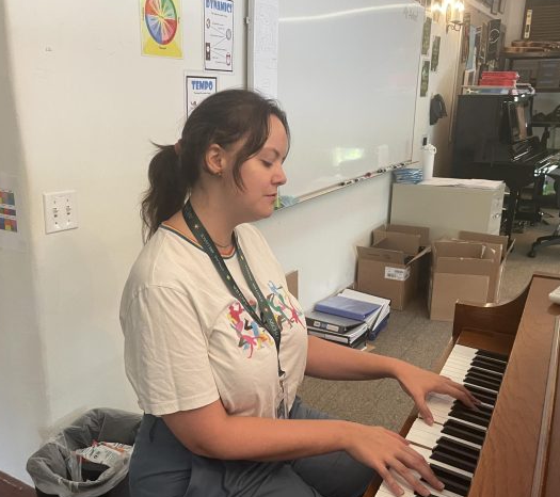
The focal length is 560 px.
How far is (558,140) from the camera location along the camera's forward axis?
652 cm

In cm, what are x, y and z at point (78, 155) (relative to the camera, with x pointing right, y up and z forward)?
(-54, 25, 152)

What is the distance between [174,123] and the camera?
1832 millimetres

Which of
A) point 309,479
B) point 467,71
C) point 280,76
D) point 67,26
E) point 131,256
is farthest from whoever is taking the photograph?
point 467,71

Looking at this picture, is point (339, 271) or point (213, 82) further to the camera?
point (339, 271)

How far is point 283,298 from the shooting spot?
1197 millimetres

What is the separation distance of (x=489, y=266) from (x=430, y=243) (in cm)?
69

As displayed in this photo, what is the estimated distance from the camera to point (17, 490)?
5.61 ft

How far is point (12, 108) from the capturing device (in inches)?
53.2

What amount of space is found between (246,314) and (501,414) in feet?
1.57

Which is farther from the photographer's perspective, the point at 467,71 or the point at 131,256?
the point at 467,71

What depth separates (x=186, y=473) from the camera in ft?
3.33

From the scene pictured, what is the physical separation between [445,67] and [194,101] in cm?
335

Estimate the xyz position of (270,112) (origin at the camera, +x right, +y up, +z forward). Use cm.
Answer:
(-2, 26, 107)

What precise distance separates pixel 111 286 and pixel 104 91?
0.56 m

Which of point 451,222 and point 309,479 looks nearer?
point 309,479

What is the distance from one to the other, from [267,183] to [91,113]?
28.6 inches

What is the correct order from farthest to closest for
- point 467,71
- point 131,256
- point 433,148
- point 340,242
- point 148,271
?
point 467,71 → point 433,148 → point 340,242 → point 131,256 → point 148,271

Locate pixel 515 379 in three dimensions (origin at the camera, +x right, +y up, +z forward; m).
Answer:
(0.45, -0.25, 1.07)

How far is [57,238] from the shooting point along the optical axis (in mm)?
1499

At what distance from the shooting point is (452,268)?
3270 mm

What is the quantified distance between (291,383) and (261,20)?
60.1 inches

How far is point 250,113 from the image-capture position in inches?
41.0
